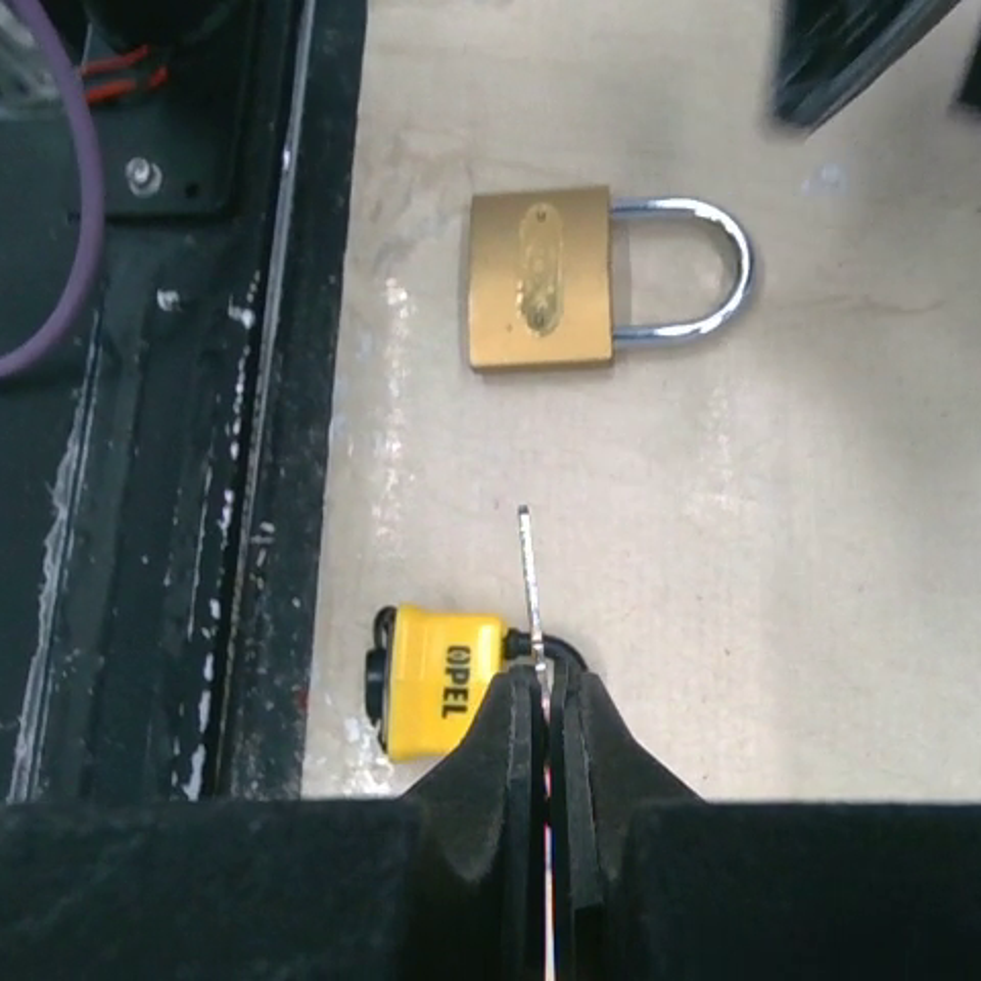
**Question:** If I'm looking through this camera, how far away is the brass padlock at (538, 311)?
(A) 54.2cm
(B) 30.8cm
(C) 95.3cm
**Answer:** (B) 30.8cm

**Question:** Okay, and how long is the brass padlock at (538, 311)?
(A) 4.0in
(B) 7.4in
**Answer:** (A) 4.0in

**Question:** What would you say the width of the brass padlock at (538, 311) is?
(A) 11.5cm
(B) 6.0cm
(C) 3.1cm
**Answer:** (B) 6.0cm

